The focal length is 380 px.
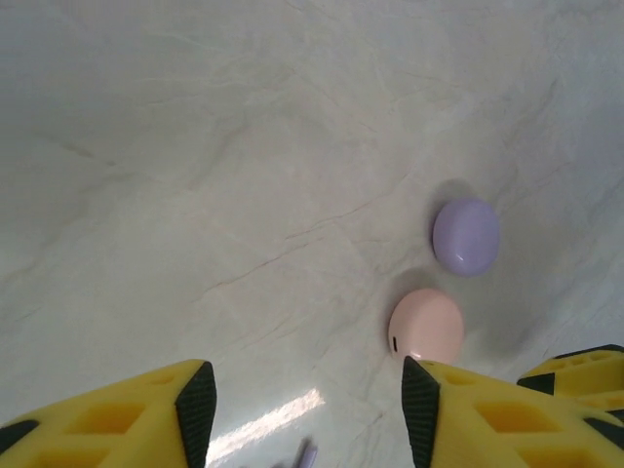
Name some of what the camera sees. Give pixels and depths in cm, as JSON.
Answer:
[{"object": "pink case", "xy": [426, 325], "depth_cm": 21.2}]

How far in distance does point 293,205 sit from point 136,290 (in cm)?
8.0

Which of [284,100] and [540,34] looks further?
[540,34]

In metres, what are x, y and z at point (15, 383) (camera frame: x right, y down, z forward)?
(-0.102, 0.052, 0.133)

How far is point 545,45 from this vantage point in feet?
0.993

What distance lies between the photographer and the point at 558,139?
315mm

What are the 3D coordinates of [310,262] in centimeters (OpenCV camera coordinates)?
(0.2, 1.4, 19.4)

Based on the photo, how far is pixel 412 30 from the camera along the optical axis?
229 millimetres

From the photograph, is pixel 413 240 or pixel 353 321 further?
pixel 413 240

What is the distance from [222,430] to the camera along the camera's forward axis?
6.76 inches

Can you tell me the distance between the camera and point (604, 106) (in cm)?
35.5

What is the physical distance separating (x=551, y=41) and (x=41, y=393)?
0.403 metres

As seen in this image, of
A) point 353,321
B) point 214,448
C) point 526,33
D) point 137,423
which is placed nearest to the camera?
point 137,423

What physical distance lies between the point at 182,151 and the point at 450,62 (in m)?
0.185

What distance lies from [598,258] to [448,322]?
9.18 inches

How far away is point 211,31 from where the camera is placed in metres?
0.167

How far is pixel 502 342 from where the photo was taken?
27.8 cm

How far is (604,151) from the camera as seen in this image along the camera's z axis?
0.357m
